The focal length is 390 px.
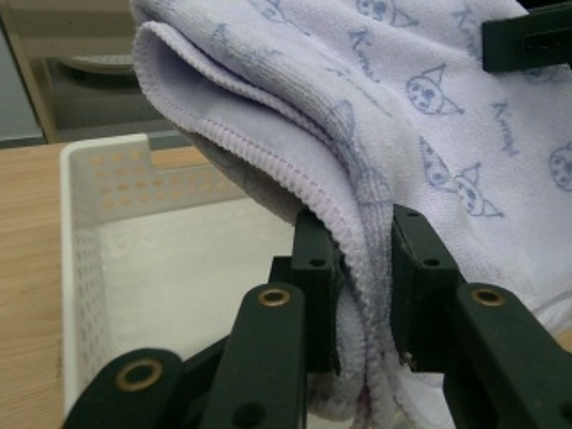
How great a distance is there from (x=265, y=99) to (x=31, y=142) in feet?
5.036

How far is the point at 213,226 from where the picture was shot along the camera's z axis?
0.388 metres

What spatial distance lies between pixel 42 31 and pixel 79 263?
1241mm

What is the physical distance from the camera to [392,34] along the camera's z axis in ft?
0.564

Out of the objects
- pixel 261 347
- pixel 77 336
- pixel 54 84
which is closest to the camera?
pixel 261 347

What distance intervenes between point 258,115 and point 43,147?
17.73 inches

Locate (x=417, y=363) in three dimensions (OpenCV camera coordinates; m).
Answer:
(0.027, 0.031, 0.079)

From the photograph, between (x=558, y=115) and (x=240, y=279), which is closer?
(x=558, y=115)

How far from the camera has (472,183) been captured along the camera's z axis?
169 mm

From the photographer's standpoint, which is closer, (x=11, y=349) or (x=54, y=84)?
(x=11, y=349)

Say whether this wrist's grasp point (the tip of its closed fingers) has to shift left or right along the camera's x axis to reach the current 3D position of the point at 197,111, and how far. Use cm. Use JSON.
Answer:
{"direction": "left", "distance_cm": 4.2}

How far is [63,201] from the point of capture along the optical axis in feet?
0.917

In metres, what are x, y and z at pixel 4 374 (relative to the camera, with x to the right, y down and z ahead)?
(-0.186, 0.106, 0.271)

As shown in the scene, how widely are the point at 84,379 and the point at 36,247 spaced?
0.194 metres

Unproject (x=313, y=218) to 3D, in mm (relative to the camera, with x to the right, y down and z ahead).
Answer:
(7, 1, 96)

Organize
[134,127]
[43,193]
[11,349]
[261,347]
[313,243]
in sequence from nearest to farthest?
[261,347]
[313,243]
[11,349]
[43,193]
[134,127]

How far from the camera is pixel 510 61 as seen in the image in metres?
0.179

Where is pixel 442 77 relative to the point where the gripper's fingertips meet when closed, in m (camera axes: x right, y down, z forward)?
(0.056, -0.073, 0.067)

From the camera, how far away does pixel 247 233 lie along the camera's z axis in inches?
15.17

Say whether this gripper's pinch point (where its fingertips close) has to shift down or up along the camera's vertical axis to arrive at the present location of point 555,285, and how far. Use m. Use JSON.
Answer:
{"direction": "down", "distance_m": 0.024}

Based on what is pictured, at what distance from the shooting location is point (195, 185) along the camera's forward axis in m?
0.390

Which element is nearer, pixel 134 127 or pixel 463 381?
pixel 463 381

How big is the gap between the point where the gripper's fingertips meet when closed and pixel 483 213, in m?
0.087

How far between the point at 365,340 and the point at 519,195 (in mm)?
130

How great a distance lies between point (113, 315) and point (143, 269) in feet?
0.157

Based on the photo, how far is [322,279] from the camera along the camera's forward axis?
0.075 m

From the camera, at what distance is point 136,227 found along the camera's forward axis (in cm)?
37.7
